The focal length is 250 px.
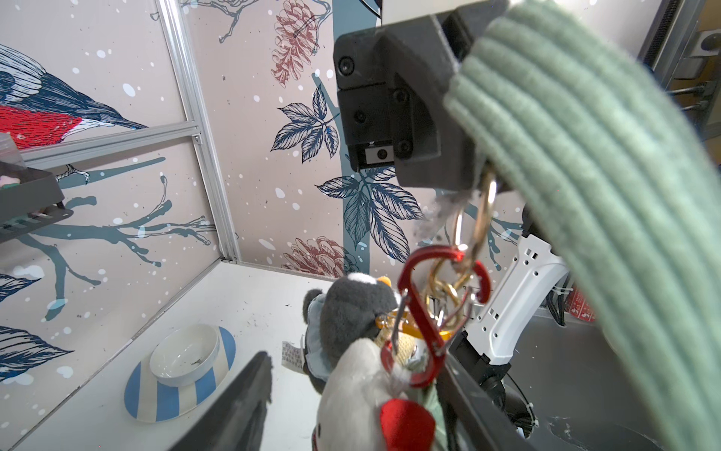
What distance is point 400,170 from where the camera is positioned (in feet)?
0.414

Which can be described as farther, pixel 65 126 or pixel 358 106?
pixel 65 126

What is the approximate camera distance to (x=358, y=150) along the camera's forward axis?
0.493 feet

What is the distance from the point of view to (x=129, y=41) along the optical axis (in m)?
0.567

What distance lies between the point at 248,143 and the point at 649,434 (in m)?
1.038

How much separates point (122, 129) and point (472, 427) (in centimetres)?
80.2

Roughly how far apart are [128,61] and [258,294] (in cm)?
60.9

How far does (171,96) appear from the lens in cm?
67.7

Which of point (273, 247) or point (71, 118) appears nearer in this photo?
point (71, 118)

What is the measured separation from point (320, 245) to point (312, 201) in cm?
14.9

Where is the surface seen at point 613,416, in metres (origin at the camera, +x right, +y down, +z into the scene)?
(0.474, 0.339, 0.465)

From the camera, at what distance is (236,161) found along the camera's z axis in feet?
2.530

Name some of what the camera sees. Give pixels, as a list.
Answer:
- grey-white plush decoration (358, 312)

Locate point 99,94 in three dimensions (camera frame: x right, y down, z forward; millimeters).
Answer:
(-539, -247, 531)

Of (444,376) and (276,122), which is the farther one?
(276,122)

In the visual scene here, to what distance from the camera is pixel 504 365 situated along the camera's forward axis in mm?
410

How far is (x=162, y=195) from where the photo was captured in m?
0.703

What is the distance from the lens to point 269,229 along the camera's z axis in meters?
0.856
